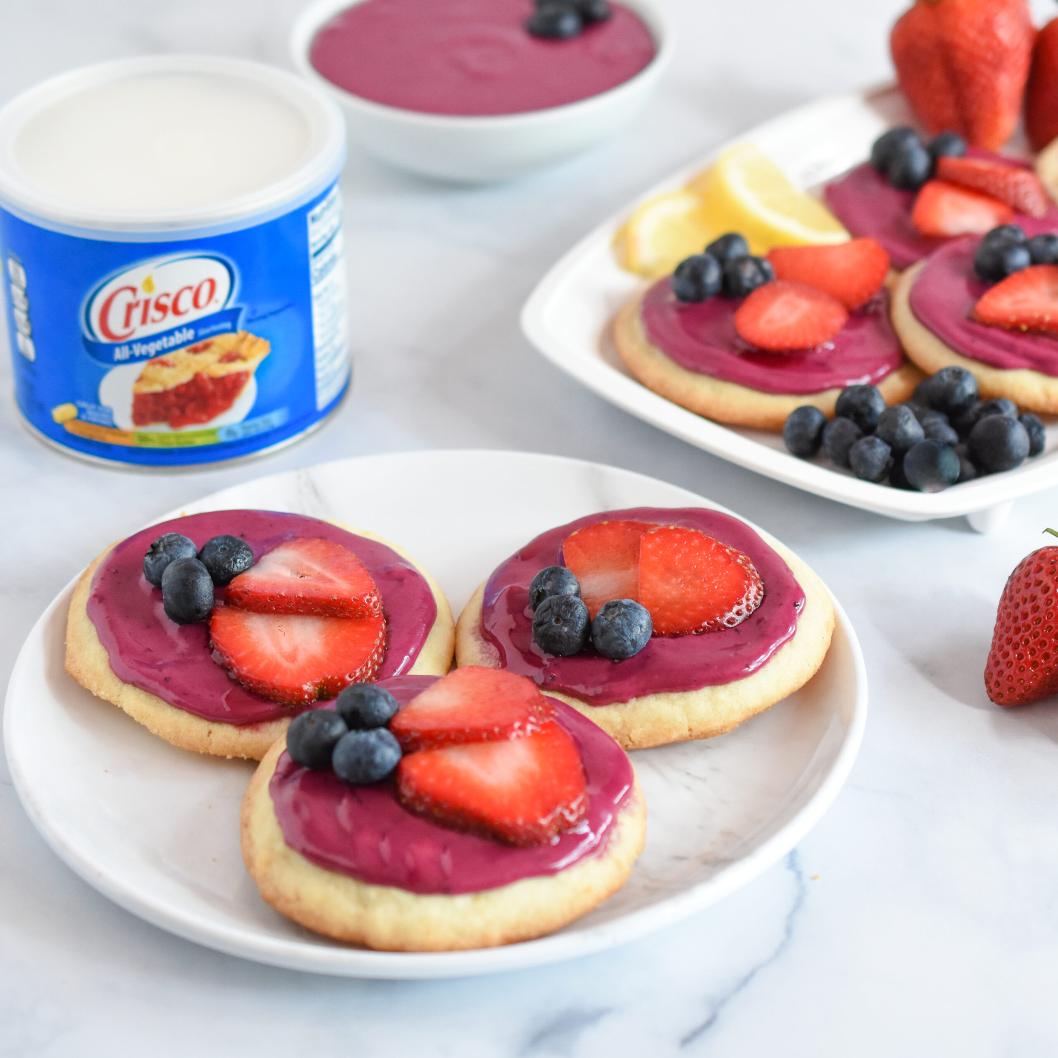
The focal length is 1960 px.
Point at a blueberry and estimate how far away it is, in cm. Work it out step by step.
Pixel: (365, 756)
Edge pixels: (333, 768), (399, 743)
Apparent span = √((399 − 333)² + (768 − 743)²) = 71 px
Real span ≈ 1.5 cm
Depth = focal length × real span / apparent span = 1960 × 1.5 / 71 = 41.4 cm
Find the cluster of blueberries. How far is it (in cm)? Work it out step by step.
Pixel: (918, 433)
Edge pixels: (783, 435), (1043, 433)
Apparent span = √((1043 − 783)² + (435 − 433)²) = 260 px
Real span ≈ 7.3 cm
Depth = focal length × real span / apparent span = 1960 × 7.3 / 260 = 55.0 cm
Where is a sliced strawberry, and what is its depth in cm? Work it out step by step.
Pixel: (501, 786)
Edge pixels: (397, 782), (585, 786)
Apparent span = √((585 − 397)² + (786 − 782)²) = 188 px
Real span ≈ 3.9 cm
Depth = focal length × real span / apparent span = 1960 × 3.9 / 188 = 40.7 cm
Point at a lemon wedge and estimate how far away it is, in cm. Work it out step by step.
Pixel: (761, 202)
Edge pixels: (695, 177), (845, 240)
Apparent span = √((845 − 695)² + (240 − 177)²) = 163 px
Real span ≈ 5.5 cm
Depth = focal length × real span / apparent span = 1960 × 5.5 / 163 = 66.1 cm
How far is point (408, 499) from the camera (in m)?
0.54
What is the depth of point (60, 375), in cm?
54.8
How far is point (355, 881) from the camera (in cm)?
40.4
